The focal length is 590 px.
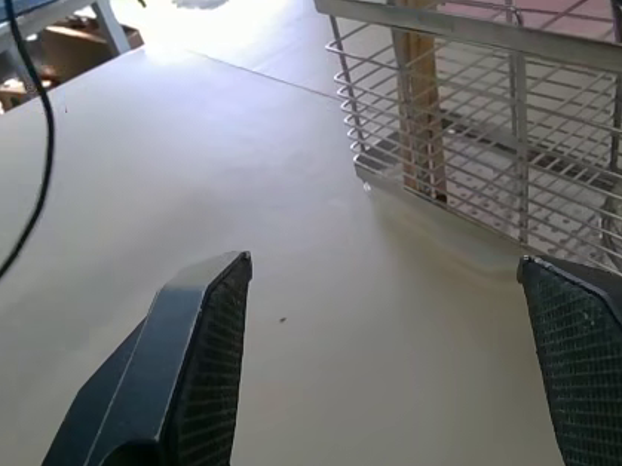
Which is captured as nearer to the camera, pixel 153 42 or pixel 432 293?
pixel 432 293

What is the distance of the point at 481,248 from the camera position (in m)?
0.337

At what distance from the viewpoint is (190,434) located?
6.5cm

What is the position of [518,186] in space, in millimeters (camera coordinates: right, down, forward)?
(103, -23, 293)

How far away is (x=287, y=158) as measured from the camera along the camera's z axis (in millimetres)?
472

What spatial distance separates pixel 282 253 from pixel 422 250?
90mm

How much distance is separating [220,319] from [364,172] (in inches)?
13.43

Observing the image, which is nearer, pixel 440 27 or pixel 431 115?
pixel 440 27

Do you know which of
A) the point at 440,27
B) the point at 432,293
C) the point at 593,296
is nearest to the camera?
the point at 593,296

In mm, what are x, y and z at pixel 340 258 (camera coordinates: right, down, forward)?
(18, 16, 363)

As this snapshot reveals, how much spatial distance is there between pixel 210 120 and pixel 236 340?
49.9 cm

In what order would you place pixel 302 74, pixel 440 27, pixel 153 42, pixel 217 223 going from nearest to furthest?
pixel 440 27, pixel 217 223, pixel 302 74, pixel 153 42

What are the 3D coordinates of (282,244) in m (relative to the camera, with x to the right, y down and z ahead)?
(-0.019, 0.007, 0.388)

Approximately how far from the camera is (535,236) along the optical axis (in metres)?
0.326

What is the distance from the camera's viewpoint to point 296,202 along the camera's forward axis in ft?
1.382

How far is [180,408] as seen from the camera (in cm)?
6.3

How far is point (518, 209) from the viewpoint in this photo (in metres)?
0.300

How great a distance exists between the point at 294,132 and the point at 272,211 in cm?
11.0

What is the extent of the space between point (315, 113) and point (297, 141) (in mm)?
45

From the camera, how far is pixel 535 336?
0.318 feet

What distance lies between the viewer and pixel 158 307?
77 mm

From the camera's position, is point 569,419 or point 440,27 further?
point 440,27
